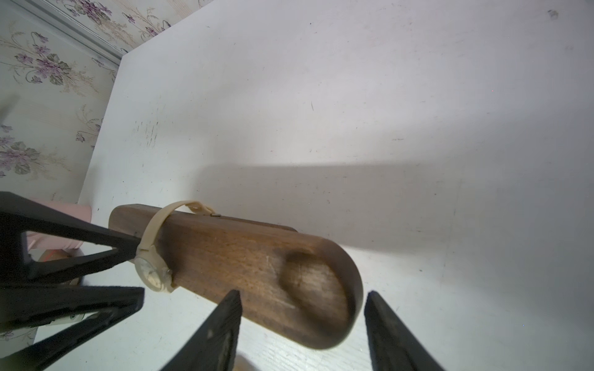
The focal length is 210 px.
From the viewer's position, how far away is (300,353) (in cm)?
18.0

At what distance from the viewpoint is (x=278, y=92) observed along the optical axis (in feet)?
0.855

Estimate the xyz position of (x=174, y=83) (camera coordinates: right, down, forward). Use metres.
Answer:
(-0.238, -0.180, 0.399)

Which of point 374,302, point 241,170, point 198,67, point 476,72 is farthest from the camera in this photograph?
point 198,67

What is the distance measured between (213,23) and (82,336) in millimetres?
441

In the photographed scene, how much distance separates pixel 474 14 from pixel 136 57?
683 mm

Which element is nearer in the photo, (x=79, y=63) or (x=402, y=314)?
(x=402, y=314)

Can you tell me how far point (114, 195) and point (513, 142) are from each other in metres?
0.591

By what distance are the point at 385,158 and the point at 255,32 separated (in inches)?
10.68

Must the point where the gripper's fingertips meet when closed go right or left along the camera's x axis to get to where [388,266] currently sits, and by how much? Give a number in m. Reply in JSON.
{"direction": "right", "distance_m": 0.069}

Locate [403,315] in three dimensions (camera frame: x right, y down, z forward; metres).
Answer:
(0.076, 0.089, 0.151)

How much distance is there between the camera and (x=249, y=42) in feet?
1.027

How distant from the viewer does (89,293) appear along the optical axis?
110mm

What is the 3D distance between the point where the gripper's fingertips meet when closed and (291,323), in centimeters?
1.0

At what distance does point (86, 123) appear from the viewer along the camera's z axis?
1.860 ft

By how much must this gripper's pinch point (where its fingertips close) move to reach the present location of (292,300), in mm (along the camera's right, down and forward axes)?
(-3, -1, 0)

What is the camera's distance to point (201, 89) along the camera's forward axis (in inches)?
13.70

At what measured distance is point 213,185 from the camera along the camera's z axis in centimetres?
28.1

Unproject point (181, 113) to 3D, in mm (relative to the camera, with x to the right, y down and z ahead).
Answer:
(-205, -116, 363)

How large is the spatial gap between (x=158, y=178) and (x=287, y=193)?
0.860 feet

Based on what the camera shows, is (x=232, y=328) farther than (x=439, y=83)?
No

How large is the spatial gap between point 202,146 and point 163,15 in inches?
15.27

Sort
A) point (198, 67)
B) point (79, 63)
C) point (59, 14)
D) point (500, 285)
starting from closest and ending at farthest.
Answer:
point (500, 285) < point (198, 67) < point (59, 14) < point (79, 63)

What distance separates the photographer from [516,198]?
13.6 centimetres

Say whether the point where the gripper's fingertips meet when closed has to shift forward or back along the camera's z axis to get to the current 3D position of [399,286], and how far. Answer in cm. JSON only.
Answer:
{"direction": "forward", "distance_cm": 6.1}

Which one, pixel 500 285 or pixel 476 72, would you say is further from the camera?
pixel 476 72

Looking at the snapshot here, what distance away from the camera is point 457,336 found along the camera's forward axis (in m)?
0.135
